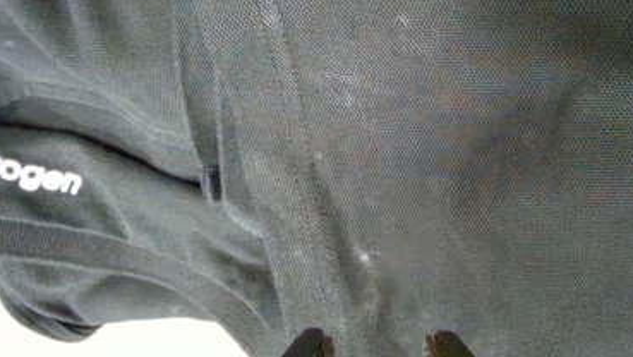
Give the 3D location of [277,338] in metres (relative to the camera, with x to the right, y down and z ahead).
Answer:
(-0.014, 0.060, 0.215)

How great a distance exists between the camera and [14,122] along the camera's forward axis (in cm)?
22.8

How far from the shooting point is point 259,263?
0.20 meters

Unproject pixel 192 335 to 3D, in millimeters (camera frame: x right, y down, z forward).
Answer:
(-59, 76, 283)

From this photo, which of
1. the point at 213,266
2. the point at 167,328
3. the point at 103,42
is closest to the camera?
the point at 103,42

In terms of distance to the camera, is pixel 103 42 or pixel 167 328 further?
pixel 167 328

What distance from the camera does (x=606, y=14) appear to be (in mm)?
120

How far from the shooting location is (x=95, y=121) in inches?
8.37

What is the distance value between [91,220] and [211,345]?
9.0cm

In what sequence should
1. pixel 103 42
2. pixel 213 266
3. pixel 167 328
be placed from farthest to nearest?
pixel 167 328 → pixel 213 266 → pixel 103 42

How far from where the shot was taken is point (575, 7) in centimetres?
12.2

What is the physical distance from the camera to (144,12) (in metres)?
0.17

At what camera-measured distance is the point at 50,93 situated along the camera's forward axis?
0.687ft

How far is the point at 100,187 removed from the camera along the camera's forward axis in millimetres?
219

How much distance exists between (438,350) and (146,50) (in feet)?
0.44

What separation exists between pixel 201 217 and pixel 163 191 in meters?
0.02

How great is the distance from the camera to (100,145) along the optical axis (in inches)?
8.54

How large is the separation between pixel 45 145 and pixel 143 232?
0.05 meters

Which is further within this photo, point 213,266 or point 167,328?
point 167,328

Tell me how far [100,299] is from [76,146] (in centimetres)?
7.6

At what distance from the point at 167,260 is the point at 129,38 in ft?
0.29

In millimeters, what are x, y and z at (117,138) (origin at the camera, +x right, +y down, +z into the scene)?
(-72, -15, 212)
